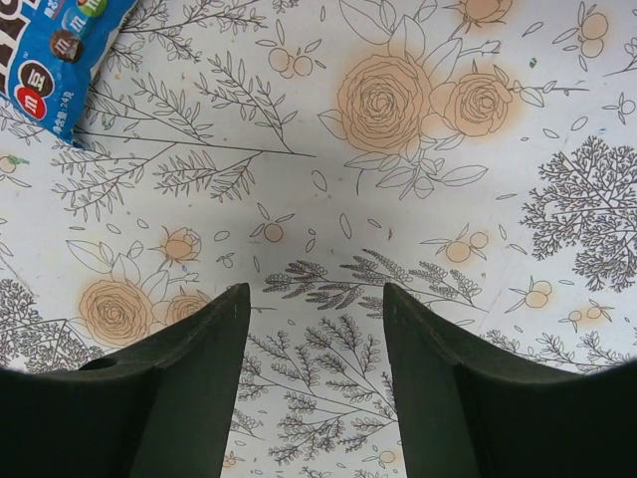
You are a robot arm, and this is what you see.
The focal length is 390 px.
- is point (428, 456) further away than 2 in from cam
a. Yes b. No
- a. Yes
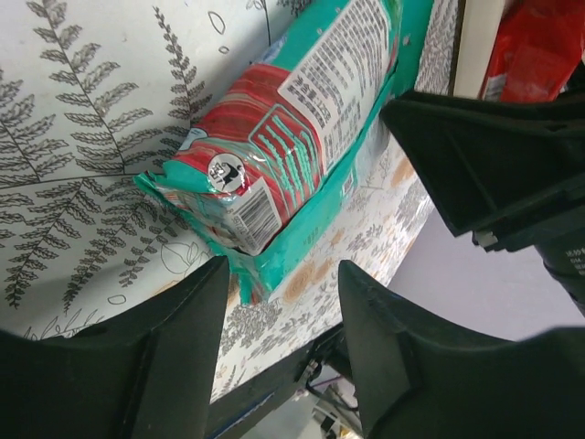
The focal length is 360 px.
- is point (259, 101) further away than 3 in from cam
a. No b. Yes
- b. Yes
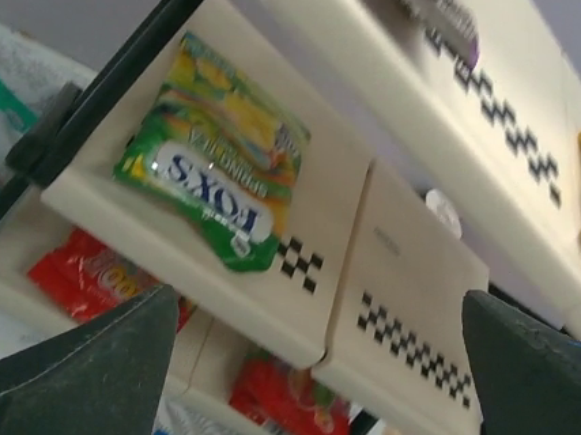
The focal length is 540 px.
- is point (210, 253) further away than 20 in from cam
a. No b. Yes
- a. No
